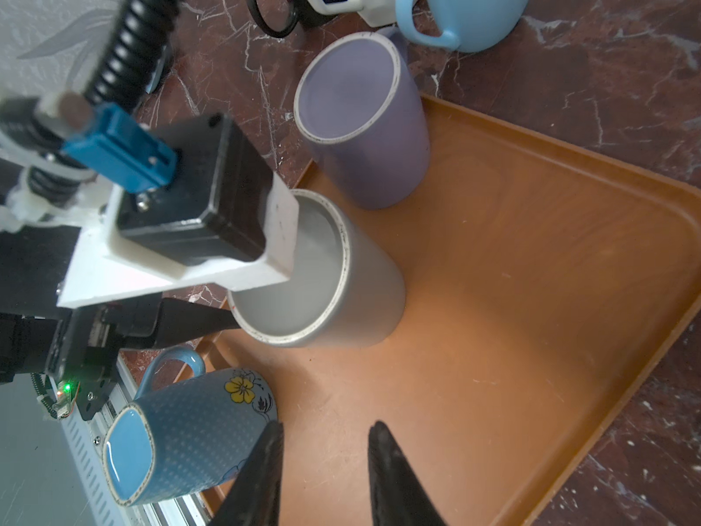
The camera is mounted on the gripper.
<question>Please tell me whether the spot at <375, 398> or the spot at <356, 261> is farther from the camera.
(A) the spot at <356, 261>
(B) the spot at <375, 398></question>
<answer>B</answer>
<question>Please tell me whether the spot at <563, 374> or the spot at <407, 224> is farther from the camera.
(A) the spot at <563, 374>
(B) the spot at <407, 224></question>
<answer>B</answer>
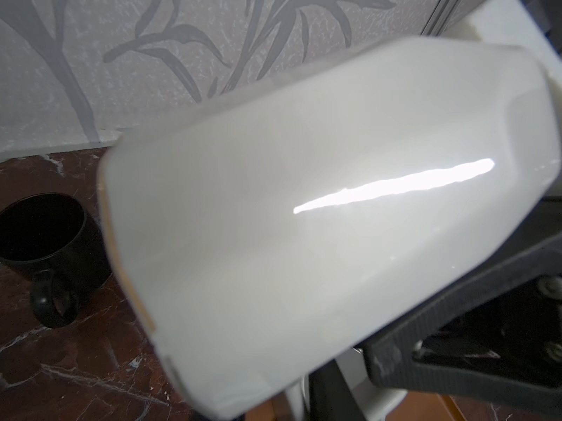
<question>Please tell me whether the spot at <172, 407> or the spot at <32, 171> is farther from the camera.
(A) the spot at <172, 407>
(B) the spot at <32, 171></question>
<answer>B</answer>
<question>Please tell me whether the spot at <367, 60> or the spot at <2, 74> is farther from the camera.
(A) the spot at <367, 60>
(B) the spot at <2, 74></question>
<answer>B</answer>
